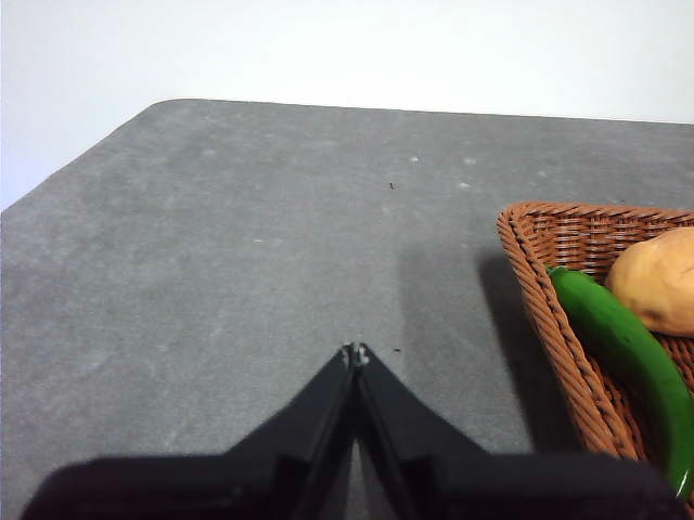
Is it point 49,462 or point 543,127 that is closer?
point 49,462

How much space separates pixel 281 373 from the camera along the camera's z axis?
0.28 meters

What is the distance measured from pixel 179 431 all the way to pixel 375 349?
0.390ft

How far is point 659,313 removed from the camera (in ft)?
0.94

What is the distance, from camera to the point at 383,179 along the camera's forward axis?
51.8 cm

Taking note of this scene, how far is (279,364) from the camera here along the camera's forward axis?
0.29 metres

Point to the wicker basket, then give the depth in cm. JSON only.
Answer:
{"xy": [542, 282], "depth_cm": 26.6}

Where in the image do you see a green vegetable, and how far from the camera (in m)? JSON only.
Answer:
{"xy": [629, 363], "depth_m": 0.254}

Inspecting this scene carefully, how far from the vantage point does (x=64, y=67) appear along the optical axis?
2.300ft

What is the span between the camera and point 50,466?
22.7cm

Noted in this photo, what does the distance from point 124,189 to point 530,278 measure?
38.0 centimetres

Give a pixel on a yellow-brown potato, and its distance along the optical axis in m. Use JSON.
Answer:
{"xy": [656, 280], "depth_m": 0.287}

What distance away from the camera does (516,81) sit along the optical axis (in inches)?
27.97

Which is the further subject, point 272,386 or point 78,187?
point 78,187

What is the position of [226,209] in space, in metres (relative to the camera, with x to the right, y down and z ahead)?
(-0.116, -0.046, 0.444)

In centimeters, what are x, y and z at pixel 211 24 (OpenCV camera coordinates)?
(-19.4, -32.1, 67.2)

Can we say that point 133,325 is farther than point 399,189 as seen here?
No

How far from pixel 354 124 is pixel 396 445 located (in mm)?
628

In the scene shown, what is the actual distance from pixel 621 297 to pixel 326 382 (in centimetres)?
25.5

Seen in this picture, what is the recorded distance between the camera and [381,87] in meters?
0.72
